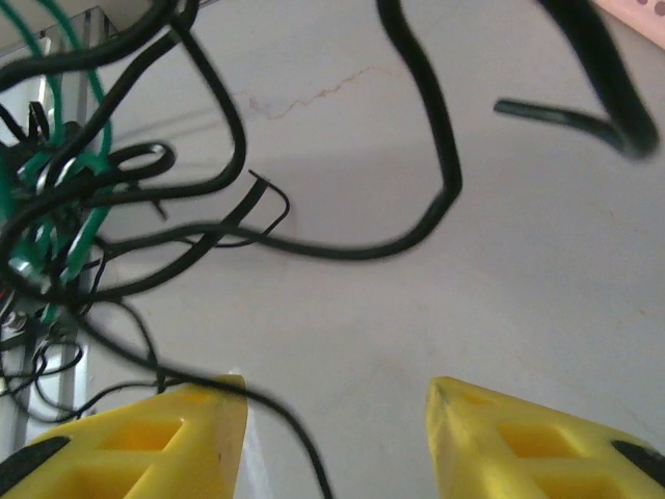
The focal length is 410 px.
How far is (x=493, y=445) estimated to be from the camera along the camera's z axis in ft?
0.208

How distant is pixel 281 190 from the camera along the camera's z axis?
0.881ft

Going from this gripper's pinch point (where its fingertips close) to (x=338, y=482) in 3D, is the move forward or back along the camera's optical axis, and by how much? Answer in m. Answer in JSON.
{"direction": "forward", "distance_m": 0.084}

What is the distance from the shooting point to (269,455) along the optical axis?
19.1 cm

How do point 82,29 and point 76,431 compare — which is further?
point 82,29

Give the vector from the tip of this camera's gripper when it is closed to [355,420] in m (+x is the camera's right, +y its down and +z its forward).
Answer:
(0.010, 0.046, 0.095)

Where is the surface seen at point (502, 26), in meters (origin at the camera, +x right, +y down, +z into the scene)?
(0.124, -0.161, 0.293)

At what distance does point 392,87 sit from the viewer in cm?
29.0

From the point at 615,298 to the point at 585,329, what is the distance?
2.1cm

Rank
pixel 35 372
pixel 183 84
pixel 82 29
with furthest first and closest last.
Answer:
pixel 82 29 > pixel 183 84 > pixel 35 372

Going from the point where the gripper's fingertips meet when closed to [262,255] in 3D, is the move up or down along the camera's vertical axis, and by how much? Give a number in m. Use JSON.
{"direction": "up", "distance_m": 0.030}

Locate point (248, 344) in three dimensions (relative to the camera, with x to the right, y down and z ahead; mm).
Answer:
(-44, 52, 221)

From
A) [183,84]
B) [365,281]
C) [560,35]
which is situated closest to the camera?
[365,281]

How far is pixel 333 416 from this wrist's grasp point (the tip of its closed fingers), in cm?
10.8

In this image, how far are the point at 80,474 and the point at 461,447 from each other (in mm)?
62

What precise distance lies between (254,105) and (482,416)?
0.298 metres

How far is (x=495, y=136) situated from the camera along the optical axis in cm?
24.7

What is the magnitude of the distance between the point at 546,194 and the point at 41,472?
9.25 inches

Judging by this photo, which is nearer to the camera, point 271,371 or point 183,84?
point 271,371

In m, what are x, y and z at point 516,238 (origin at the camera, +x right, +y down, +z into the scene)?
(0.097, -0.006, 0.212)

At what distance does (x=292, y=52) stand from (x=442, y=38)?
0.399ft

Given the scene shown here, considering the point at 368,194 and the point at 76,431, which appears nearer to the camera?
the point at 76,431

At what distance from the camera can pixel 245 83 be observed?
33.6cm

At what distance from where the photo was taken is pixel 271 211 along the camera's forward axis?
0.860 ft

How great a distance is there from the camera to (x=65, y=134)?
356 mm

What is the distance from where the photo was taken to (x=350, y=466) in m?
0.180

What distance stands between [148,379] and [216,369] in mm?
42
